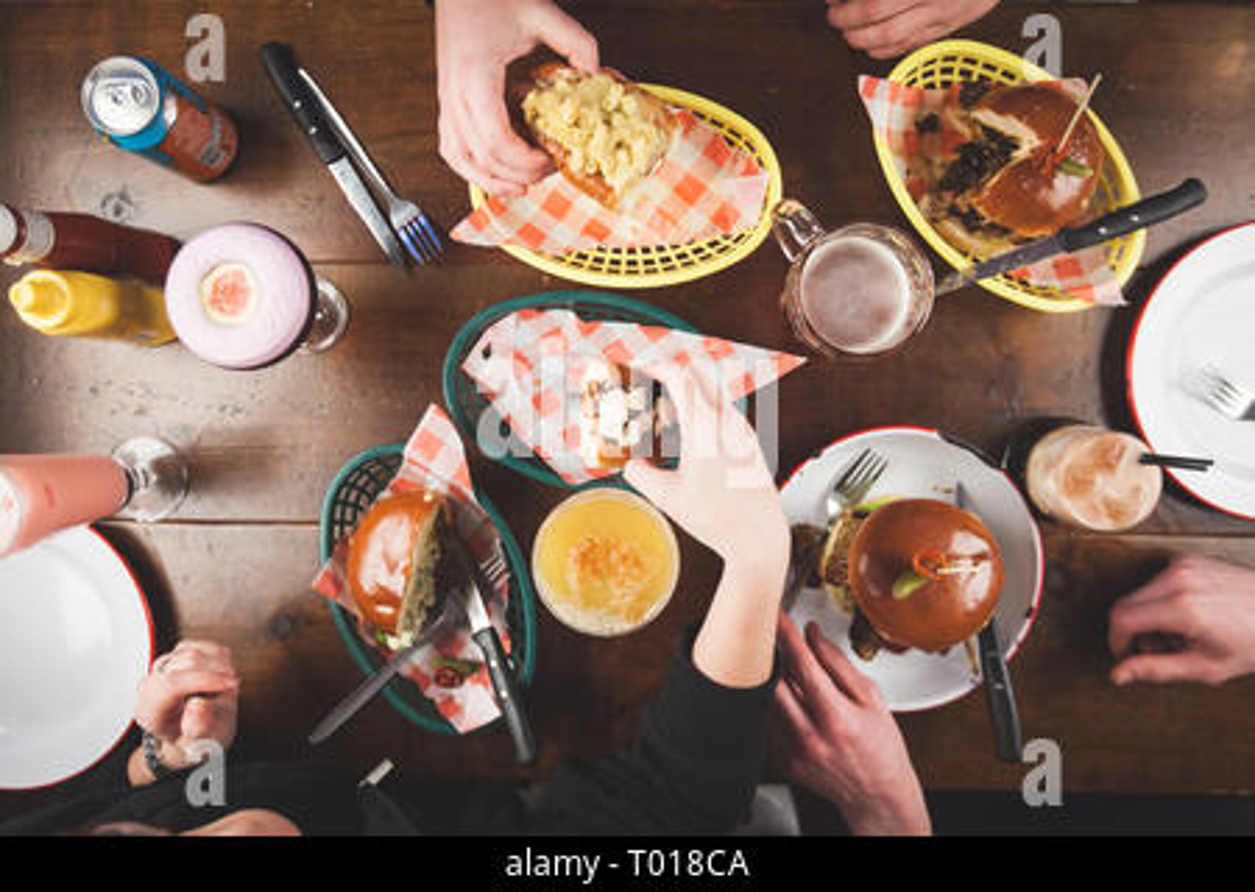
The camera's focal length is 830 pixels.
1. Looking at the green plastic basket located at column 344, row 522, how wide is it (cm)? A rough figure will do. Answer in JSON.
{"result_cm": 16}
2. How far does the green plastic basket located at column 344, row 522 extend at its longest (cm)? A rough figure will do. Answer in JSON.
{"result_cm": 24}
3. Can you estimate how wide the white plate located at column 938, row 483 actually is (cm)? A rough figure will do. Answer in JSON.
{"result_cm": 21}
